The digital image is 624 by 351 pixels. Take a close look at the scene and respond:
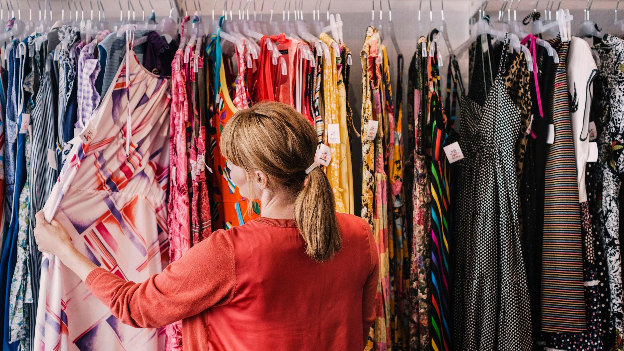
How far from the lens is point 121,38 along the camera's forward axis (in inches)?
63.2

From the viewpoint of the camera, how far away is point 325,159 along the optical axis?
157cm

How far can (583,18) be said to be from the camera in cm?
204

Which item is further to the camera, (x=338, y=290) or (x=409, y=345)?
(x=409, y=345)

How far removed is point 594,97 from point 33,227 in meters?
2.08

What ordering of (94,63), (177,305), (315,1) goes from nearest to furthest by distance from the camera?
1. (177,305)
2. (94,63)
3. (315,1)

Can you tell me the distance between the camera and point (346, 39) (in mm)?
2082

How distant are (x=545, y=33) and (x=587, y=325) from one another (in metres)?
1.19

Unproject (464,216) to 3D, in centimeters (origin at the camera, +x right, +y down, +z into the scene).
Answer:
(58, 15, 174)

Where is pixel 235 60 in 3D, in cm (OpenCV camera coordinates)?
(-31, -47, 188)

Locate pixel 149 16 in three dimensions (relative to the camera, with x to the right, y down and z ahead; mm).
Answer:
(-715, -701, 2037)

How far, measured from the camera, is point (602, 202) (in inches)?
68.3

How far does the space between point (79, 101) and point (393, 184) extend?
1.16 meters

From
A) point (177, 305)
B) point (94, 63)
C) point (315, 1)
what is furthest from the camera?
point (315, 1)

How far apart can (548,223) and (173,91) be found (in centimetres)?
144

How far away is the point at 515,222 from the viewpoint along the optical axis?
166cm

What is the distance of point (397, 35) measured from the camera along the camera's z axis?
83.1 inches

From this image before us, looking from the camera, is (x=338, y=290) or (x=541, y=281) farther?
(x=541, y=281)

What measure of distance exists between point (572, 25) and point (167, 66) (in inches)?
69.6

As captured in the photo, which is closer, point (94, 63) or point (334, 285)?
point (334, 285)

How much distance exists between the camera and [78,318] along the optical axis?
155cm

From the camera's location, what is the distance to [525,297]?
1657 millimetres

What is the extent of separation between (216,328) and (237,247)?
0.22 m
